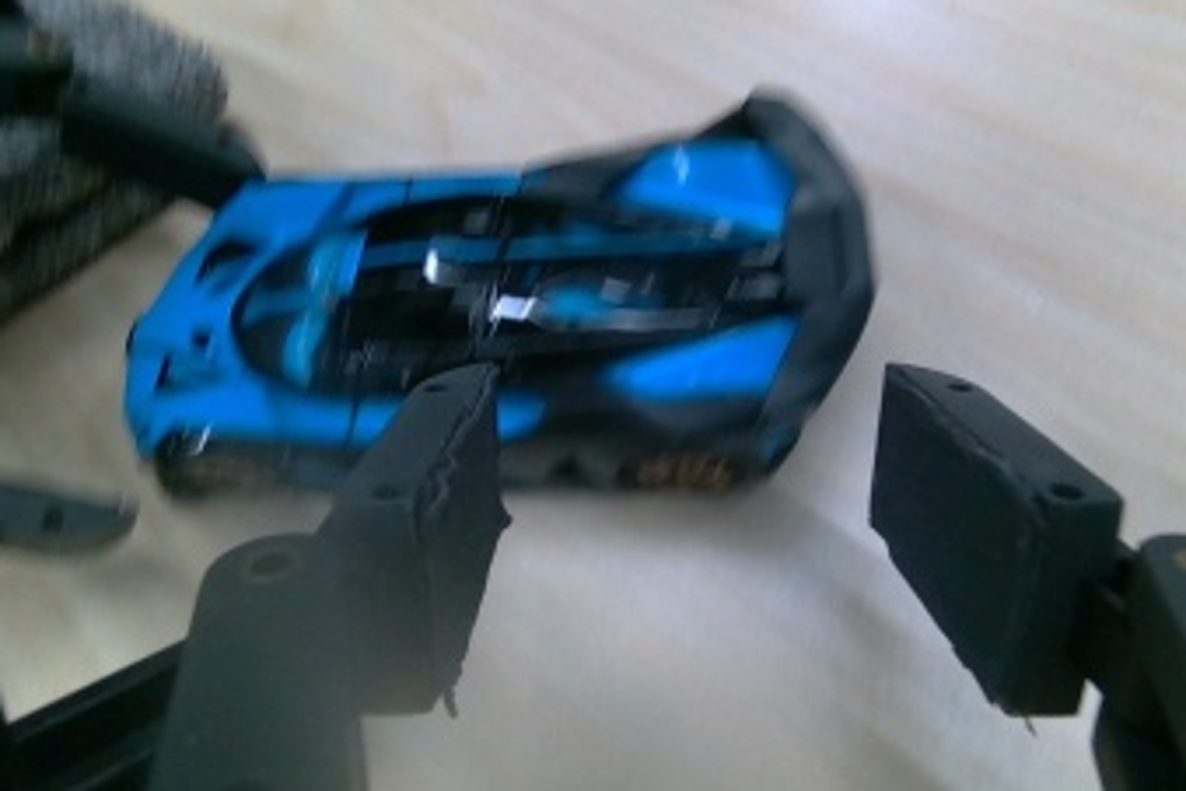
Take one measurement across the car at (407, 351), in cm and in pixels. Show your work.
Real size ≈ 14.4 cm
Edges: (122, 402), (873, 268)
Size in the image = √((873 − 122)² + (402 − 268)²) = 763 px
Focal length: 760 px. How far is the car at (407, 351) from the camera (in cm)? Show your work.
Depth = focal length × real size ÷ size in the image = 760 × 14.4 ÷ 763 = 14.3 cm
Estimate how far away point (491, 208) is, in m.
0.146
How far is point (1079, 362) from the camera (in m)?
0.141
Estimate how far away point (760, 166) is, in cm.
13.8
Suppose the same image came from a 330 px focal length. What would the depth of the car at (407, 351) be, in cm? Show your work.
Depth = focal length × real size ÷ size in the image = 330 × 14.4 ÷ 763 = 6.2 cm
